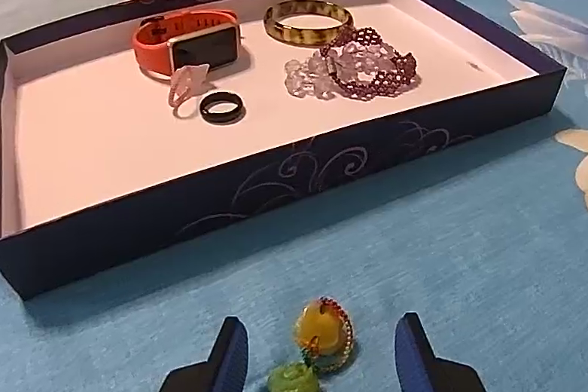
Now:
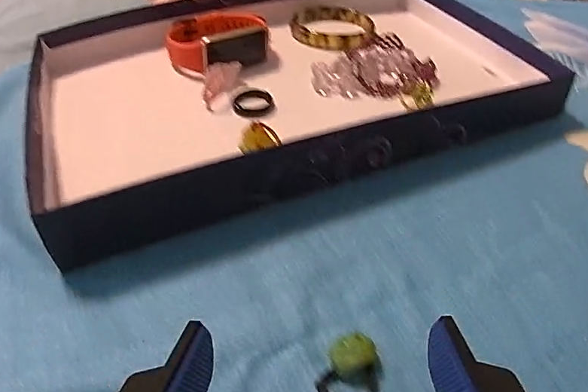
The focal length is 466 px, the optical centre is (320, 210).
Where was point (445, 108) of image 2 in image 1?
[426, 109]
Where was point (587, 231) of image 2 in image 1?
[579, 240]
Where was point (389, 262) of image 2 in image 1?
[365, 282]
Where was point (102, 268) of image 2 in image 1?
[64, 295]
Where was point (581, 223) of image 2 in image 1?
[573, 231]
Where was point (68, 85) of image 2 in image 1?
[33, 92]
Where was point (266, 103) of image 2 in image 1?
[236, 107]
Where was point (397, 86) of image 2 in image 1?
[375, 85]
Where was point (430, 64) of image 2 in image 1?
[410, 60]
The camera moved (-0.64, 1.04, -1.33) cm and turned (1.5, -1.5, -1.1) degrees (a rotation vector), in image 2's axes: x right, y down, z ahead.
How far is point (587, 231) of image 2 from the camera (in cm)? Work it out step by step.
Match in image 1: (579, 240)
Lens distortion: too large to triangulate
Depth ≈ 19.5 cm
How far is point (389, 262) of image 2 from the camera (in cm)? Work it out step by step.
Match in image 1: (365, 282)
Lens distortion: small
Corrected for the turn = (365, 282) rotated by (-1.5, 1.5, 1.1) degrees = (376, 296)
Disparity in y = 296 - 262 = 34 px
Pixels from centre = 296 - 210 = 86 px
Depth = (focal length × move down - pixels from centre × move ahead) / disparity = (466 × 1.04 - 86 × (-1.33)) / 34 = (484.64 - (-114.38)) / 34 = 599.02 / 34 = 17.6 cm
